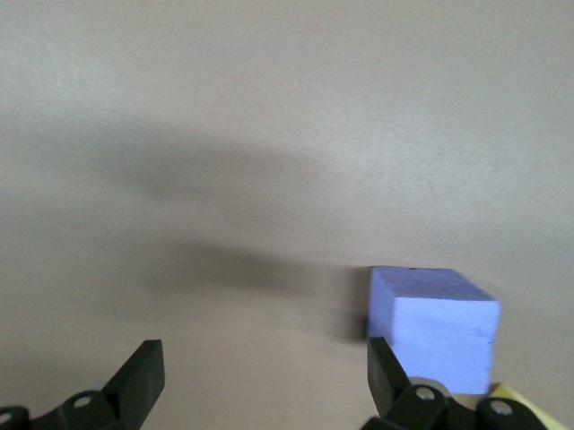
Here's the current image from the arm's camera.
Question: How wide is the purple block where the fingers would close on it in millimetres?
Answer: ~76 mm

